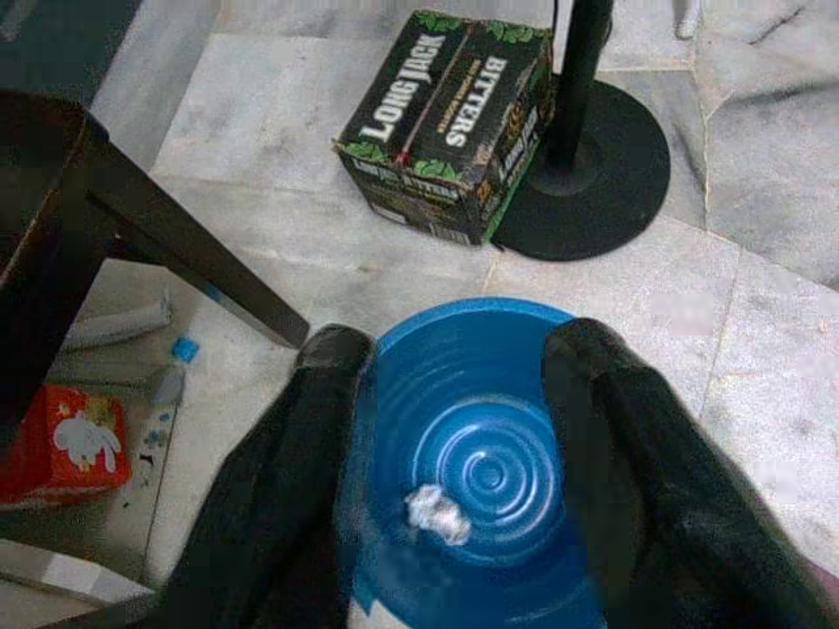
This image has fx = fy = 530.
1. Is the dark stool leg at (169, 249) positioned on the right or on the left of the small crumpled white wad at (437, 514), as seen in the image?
left
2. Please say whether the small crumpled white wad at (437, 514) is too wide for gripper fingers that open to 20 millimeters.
yes
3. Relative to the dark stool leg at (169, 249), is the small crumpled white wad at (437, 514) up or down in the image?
down
